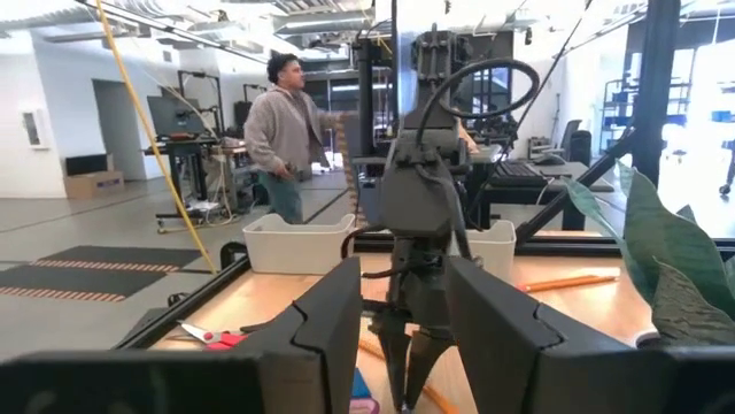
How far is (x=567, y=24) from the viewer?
463.9 cm

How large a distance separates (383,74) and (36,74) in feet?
20.037

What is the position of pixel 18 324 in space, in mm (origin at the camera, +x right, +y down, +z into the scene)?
(-2089, 680, 2191)

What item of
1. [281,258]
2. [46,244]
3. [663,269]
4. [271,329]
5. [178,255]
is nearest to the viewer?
[271,329]

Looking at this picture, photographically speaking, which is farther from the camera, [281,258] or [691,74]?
[691,74]

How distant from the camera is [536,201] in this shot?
1.081 meters

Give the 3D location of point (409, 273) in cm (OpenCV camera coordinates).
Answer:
(3.6, 5.8, 34.5)

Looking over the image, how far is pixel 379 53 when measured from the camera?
1300 mm

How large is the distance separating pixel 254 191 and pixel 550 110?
13.085ft

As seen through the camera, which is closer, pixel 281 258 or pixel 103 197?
pixel 281 258

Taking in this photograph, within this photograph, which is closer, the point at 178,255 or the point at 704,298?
the point at 704,298

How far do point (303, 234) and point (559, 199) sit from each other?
1.564 ft

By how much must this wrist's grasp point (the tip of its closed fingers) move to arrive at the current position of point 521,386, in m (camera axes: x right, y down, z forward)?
(0.016, 0.011, -0.046)

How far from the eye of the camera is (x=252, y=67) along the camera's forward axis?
5.566m

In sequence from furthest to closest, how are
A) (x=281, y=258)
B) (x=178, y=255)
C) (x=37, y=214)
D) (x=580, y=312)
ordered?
(x=37, y=214) → (x=178, y=255) → (x=281, y=258) → (x=580, y=312)

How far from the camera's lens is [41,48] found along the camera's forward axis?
16.596ft

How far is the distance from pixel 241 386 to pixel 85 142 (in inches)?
279.20

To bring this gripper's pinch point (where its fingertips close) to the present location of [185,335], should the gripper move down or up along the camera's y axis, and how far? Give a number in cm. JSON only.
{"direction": "down", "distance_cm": 14.5}

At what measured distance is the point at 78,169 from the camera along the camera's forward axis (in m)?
5.508

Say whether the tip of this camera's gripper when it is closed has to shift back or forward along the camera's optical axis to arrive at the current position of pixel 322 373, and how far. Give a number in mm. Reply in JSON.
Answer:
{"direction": "back", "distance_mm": 52}

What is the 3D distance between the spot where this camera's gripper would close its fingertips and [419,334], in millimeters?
267

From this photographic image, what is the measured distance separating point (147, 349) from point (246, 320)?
122 millimetres

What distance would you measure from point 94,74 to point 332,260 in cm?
678.8

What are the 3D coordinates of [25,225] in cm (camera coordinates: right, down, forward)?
(-402.0, 18.2, 429.4)

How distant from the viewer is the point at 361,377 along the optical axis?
38.6cm

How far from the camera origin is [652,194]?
0.232 metres

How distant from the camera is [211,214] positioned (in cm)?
433.4
